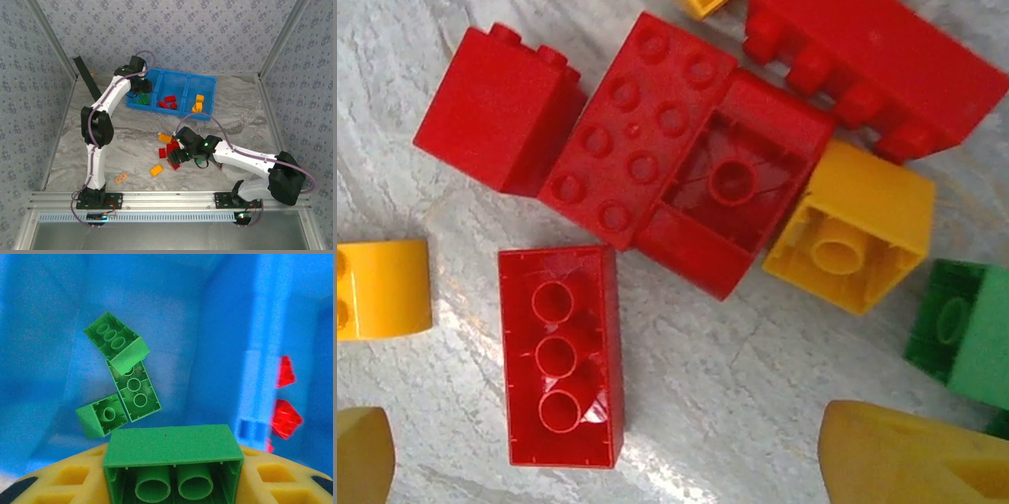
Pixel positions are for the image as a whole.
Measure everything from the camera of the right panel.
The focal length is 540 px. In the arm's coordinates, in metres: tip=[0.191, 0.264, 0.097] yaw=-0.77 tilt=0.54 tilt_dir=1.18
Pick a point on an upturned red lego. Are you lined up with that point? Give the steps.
Upturned red lego: at (561, 354)
Where the gripper would land: (660, 350)
Gap right in the picture ≈ -0.028 m
Gap up in the picture ≈ 0.002 m
Picture right, in the arm's axes = (cos(yaw), sin(yaw)) = (cos(-0.77), sin(-0.77)) = (0.718, -0.696)
Picture up, in the arm's axes = (-sin(yaw), cos(yaw)) = (0.696, 0.718)
Move = gap right × picture right + gap up × picture up = -0.028 × (0.718, -0.696) + 0.002 × (0.696, 0.718) = (-0.019, 0.021) m
New position = tip + move = (0.191, 0.264) + (-0.019, 0.021) = (0.172, 0.285) m
Length of the move = √((-0.019)² + 0.021²) = 0.028 m
Lined up (within 0.02 m)? 0.028 ≥ 0.02, so no
